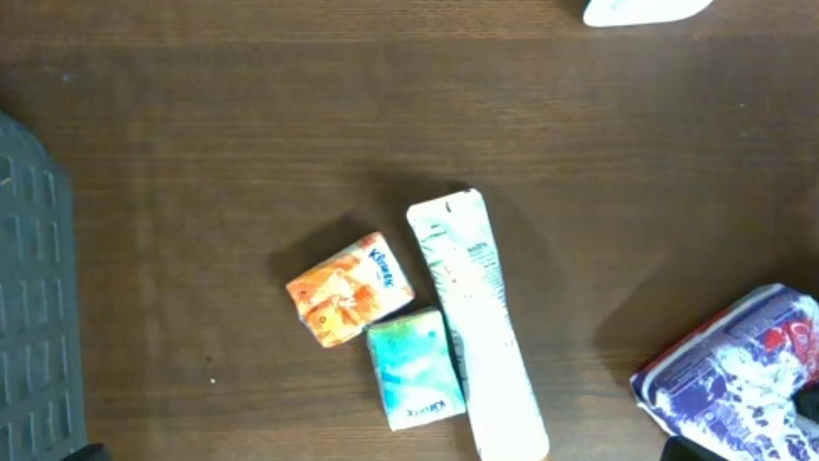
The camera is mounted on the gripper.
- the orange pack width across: 5.3 cm
